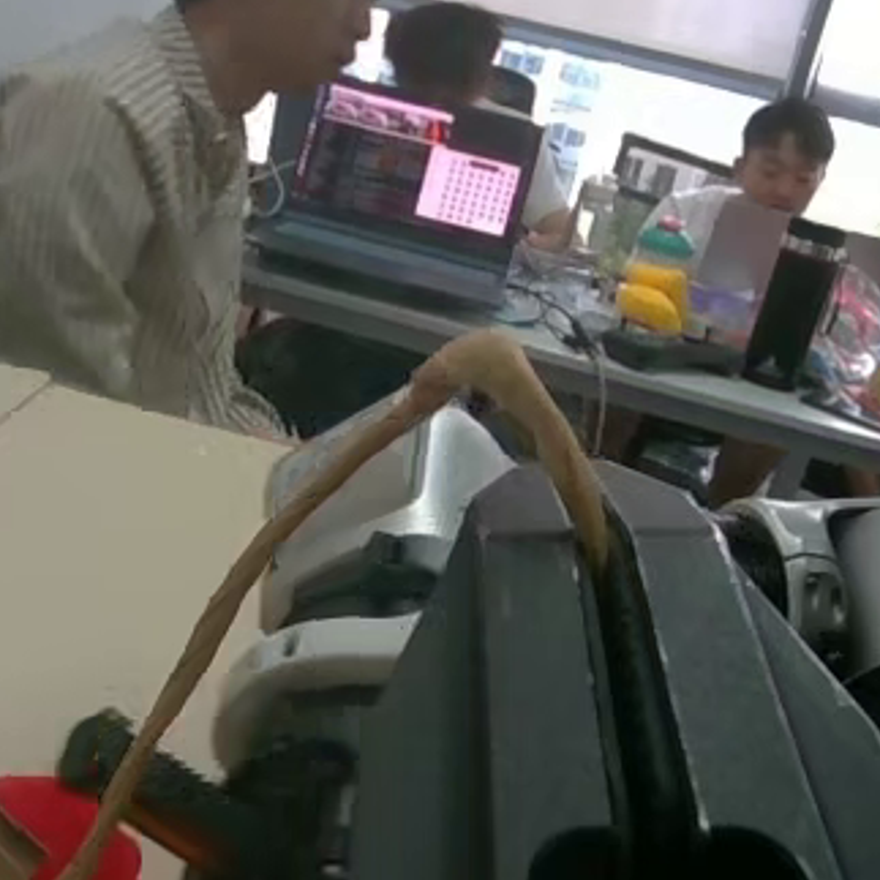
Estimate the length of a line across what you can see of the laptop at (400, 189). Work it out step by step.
Physical size ~ 28.1 cm
Opposite edges: (297, 167), (518, 216)
Size in the image = sqrt((518 - 297)**2 + (216 - 167)**2) = 226 px
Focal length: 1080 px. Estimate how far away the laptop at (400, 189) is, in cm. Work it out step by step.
Depth = focal length * physical size / size in the image = 1080 * 28.1 / 226 = 134.3 cm
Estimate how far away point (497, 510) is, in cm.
8.0
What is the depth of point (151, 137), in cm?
91.2
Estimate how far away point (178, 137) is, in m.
0.952
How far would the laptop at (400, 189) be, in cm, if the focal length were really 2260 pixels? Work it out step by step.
Depth = focal length * physical size / size in the image = 2260 * 28.1 / 226 = 281.0 cm
